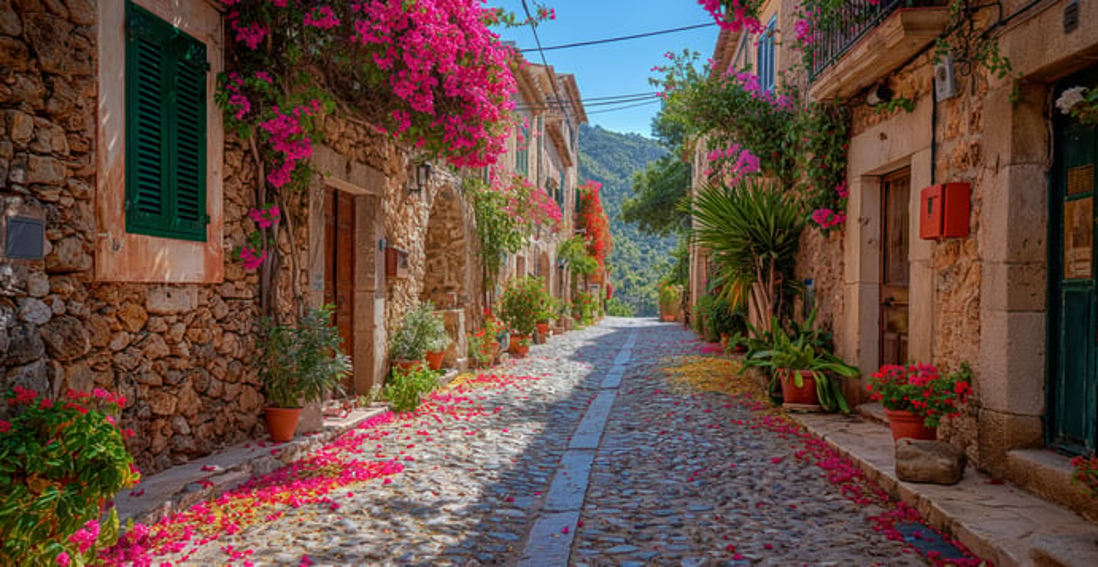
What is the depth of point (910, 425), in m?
4.334
